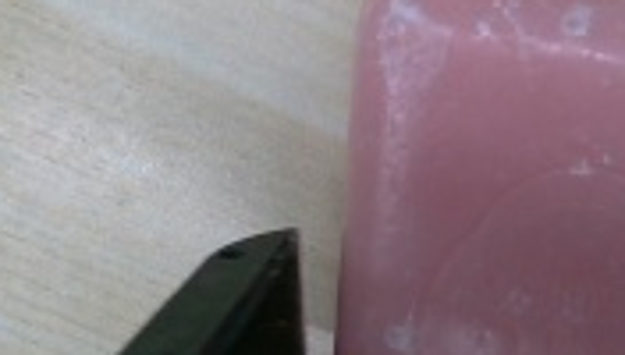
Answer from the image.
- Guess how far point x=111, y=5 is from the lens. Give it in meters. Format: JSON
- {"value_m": 0.116}
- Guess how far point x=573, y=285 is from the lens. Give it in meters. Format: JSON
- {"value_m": 0.068}
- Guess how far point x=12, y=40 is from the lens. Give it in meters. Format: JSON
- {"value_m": 0.121}
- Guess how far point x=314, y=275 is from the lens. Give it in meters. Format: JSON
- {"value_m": 0.116}
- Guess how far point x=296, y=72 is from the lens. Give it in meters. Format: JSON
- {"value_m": 0.111}
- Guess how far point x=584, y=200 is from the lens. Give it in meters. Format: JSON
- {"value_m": 0.067}
